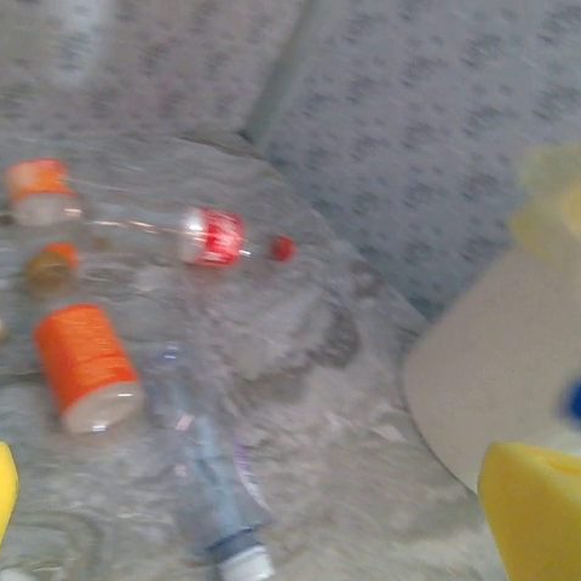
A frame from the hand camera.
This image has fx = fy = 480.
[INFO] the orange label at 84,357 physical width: 5.5 cm.
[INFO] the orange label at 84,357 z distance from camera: 32.6 cm.
